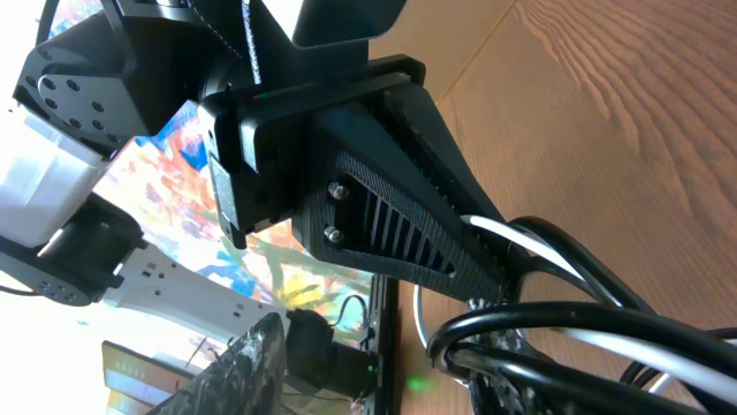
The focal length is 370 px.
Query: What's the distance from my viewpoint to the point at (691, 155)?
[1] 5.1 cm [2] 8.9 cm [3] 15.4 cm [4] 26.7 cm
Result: [4]
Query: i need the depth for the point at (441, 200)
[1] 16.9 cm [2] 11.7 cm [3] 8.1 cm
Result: [2]
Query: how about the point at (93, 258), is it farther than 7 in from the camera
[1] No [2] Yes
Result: [2]
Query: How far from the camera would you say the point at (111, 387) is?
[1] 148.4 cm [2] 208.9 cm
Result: [1]
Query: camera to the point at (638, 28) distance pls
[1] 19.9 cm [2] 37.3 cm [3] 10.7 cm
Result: [2]
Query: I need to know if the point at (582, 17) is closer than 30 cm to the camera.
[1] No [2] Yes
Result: [1]
